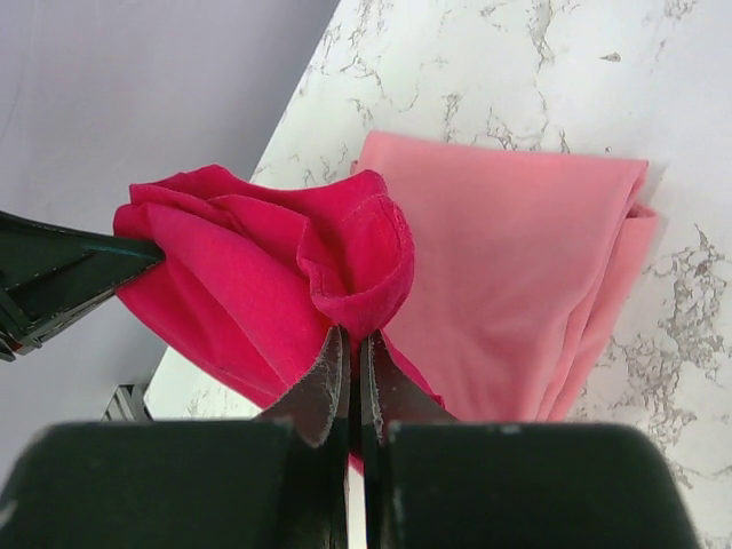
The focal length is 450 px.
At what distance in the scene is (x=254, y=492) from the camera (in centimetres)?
3.1

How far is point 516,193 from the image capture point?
297 millimetres

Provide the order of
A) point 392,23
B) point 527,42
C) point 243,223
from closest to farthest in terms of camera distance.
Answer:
1. point 243,223
2. point 527,42
3. point 392,23

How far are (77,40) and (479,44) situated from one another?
34.0 cm

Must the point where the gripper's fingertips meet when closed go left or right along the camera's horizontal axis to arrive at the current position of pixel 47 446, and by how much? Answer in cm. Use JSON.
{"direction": "left", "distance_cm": 2.2}

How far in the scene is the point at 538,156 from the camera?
0.30m

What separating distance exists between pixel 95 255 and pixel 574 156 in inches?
11.74

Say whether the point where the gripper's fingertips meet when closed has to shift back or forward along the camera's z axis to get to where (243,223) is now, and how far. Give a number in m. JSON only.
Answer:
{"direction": "forward", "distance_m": 0.079}

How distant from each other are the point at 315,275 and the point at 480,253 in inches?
6.98

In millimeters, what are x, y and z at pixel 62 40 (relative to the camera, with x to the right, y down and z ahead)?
(-256, -199, 375)

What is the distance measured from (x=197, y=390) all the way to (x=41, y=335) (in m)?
0.28

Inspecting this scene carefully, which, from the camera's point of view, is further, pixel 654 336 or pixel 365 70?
pixel 365 70

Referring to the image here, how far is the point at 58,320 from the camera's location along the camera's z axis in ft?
0.78

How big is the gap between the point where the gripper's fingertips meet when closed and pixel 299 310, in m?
0.03

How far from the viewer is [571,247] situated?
266mm

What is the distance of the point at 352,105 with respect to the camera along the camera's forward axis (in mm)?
420

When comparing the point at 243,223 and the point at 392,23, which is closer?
the point at 243,223

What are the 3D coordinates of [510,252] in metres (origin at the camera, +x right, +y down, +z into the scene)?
(0.096, -0.015, 0.291)

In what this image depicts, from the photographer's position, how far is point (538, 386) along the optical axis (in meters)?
0.26

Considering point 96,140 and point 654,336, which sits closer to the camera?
point 654,336

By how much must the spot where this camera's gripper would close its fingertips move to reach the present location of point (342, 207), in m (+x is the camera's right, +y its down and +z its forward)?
(-0.007, -0.050, 0.042)

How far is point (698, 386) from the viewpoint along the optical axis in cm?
23.2

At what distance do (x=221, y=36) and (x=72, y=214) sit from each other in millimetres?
237

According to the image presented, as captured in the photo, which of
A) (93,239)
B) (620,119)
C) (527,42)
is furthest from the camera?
(527,42)

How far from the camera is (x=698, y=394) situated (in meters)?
0.23

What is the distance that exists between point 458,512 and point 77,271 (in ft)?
0.90

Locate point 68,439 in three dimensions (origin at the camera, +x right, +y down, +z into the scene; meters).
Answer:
(-0.022, 0.012, 0.033)
